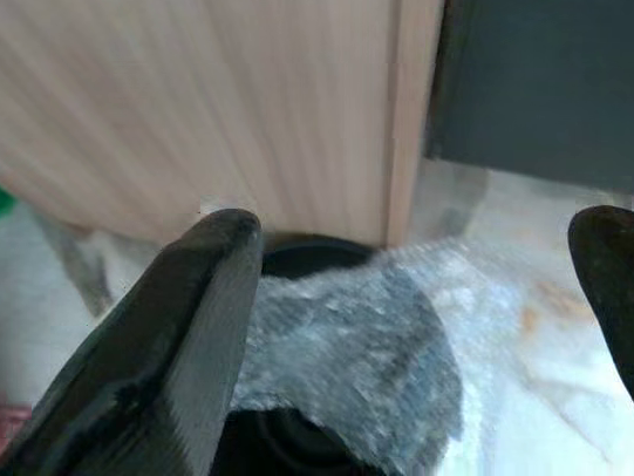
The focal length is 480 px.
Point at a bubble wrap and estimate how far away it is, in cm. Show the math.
Position in the image: (382, 349)
Opposite edges: (354, 453), (401, 249)
Size in pixels = sqrt((401 - 354)**2 + (453 - 249)**2) = 209 px
True size ~ 20.8 cm
Distance from the camera = focal length * true size / size in pixels = 480 * 20.8 / 209 = 47.8 cm
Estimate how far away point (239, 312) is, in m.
0.085
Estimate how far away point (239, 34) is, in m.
0.270
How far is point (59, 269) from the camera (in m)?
0.866
